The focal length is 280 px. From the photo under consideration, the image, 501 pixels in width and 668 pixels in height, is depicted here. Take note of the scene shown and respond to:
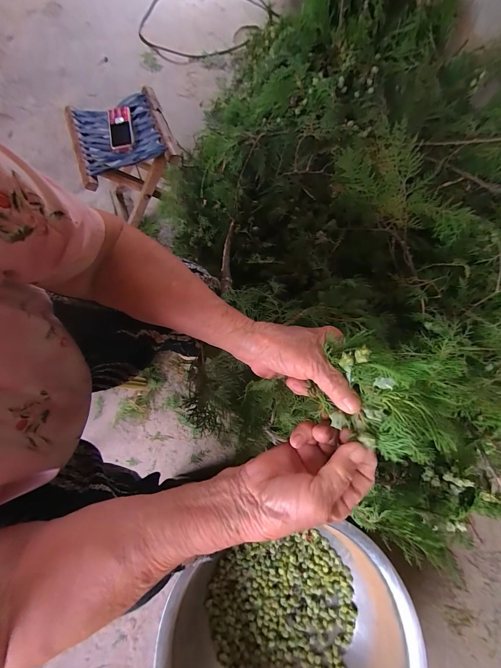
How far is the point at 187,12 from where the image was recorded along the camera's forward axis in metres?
1.10

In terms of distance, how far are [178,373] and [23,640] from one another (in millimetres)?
577

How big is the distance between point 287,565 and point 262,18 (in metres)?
1.69

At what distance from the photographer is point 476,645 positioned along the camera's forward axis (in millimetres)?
582

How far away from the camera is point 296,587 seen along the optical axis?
60.6 cm

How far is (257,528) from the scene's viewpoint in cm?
21.5

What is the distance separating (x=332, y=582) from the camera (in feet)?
2.00

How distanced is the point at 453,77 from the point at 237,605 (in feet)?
4.55

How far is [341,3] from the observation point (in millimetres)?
629

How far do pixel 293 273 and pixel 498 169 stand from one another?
20.24 inches

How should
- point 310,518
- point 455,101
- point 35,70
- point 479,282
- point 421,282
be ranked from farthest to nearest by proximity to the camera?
point 35,70 → point 455,101 → point 479,282 → point 421,282 → point 310,518

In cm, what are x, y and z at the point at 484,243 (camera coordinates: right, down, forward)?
(48.2, -18.7, 57.3)

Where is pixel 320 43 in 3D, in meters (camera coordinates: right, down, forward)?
(0.168, -0.697, 0.667)

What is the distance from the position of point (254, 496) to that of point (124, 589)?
11.3 centimetres

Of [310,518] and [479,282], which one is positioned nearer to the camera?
[310,518]

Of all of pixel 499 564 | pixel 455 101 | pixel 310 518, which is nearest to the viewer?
pixel 310 518

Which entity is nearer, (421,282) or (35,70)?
(421,282)

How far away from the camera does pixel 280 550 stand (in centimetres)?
62.6

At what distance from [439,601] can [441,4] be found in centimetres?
140.3

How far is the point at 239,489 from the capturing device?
23.3 centimetres

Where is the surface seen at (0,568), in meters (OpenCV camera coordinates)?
(-0.192, 0.179, 0.213)

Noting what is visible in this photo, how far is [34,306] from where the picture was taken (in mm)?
289
